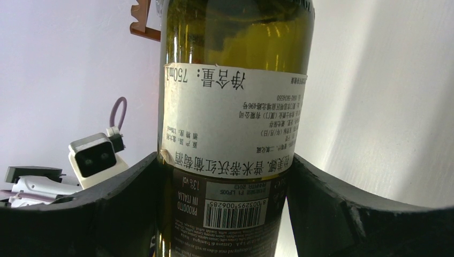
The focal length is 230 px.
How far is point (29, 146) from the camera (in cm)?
77.0
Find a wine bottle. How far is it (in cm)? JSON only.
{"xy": [235, 42], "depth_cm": 8.2}
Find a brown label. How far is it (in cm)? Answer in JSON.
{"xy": [227, 211], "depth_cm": 9.3}
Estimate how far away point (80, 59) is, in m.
0.766
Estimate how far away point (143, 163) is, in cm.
11.7
